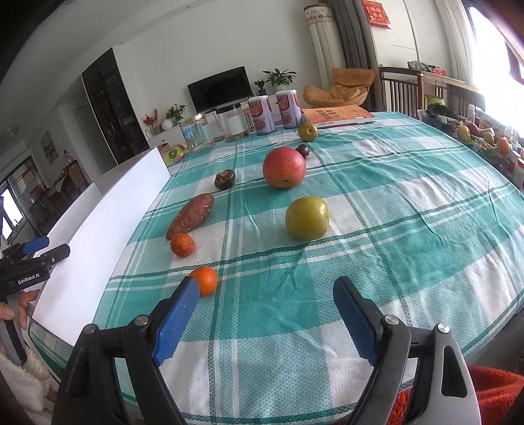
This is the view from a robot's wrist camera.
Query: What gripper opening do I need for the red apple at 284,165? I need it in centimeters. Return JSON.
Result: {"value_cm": 6.5}
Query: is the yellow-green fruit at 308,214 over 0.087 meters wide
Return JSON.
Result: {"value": false}
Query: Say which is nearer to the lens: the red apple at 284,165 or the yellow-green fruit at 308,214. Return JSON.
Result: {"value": "yellow-green fruit"}
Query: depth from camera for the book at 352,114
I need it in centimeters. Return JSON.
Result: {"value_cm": 50.1}
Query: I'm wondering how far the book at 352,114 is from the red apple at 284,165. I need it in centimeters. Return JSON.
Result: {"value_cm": 40.9}
